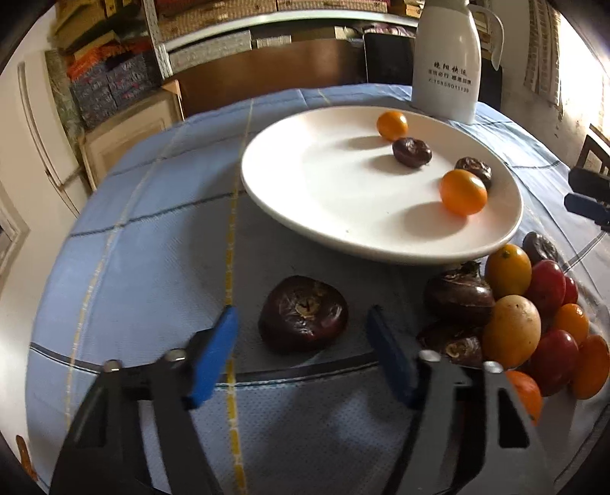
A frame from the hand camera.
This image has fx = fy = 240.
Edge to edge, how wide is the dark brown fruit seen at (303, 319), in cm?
Maybe 4 cm.
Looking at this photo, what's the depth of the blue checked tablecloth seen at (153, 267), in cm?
The camera is 17 cm from the blue checked tablecloth seen at (153, 267).
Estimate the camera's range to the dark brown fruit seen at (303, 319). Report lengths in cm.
Estimated at 11 cm.
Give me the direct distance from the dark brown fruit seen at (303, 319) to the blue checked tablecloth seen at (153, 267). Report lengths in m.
That's roughly 0.14 m.
